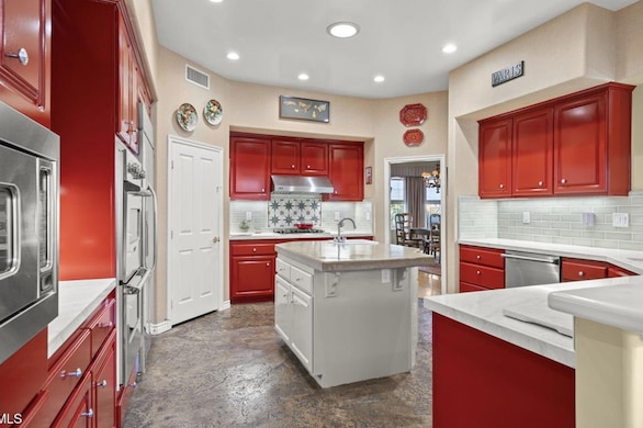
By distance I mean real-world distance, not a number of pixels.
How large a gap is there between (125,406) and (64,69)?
6.25 feet

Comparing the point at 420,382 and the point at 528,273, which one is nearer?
the point at 420,382

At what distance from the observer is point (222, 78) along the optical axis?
4.52m

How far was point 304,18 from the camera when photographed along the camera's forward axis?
3.16 meters

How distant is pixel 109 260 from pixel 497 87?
370cm

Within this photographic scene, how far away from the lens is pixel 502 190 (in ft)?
13.5

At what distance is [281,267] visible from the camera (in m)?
3.16

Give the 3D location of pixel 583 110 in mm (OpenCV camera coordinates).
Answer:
(2373, -940, 3266)

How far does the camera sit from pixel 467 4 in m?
2.92

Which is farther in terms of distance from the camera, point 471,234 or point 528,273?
point 471,234

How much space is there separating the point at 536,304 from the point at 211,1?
3.07m

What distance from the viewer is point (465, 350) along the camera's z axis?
47.7 inches

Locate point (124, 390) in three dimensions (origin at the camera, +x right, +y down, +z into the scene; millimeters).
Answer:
(-1121, 1002, 2120)

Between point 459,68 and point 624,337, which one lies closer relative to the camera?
point 624,337

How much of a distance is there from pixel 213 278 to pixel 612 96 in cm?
433

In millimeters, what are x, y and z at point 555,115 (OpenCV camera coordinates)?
(2280, -956, 3509)

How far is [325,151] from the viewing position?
5555mm

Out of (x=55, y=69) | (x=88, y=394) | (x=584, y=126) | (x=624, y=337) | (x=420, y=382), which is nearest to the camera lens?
(x=624, y=337)

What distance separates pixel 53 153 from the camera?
853 millimetres

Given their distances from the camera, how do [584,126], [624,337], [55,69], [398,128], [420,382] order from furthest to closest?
[398,128]
[584,126]
[420,382]
[55,69]
[624,337]

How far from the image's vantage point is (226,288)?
4598 mm

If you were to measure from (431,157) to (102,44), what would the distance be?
4095 millimetres

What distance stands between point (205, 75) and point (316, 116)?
1564mm
